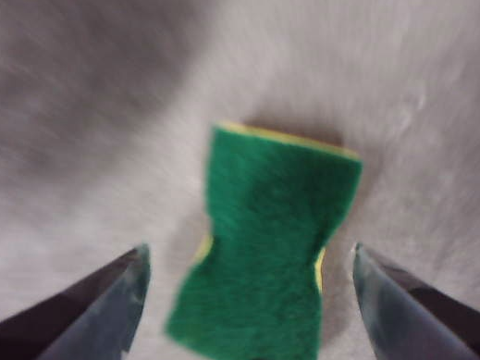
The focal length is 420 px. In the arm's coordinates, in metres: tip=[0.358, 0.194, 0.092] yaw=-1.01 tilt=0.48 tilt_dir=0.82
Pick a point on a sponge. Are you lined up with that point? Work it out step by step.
Sponge: pixel (268, 264)
Going straight down, the gripper lands at: (264, 245)
Offset right in the image ≈ 0.002 m
Offset up in the image ≈ -0.007 m
Image right, in the arm's axes = (cos(yaw), sin(yaw)) = (cos(-1.01), sin(-1.01)) = (0.532, -0.847)
Image up, in the arm's axes = (-sin(yaw), cos(yaw)) = (0.847, 0.532)
Move = offset right × image right + offset up × image up = 0.002 × (0.532, -0.847) + (-0.007) × (0.847, 0.532) = (-0.005, -0.005) m
New position = tip + move = (0.358, 0.194) + (-0.005, -0.005) = (0.353, 0.189) m
Length of the move = √((-0.005)² + (-0.005)²) = 0.007 m
Lined up (within 0.02 m)? 0.007 < 0.02, so yes
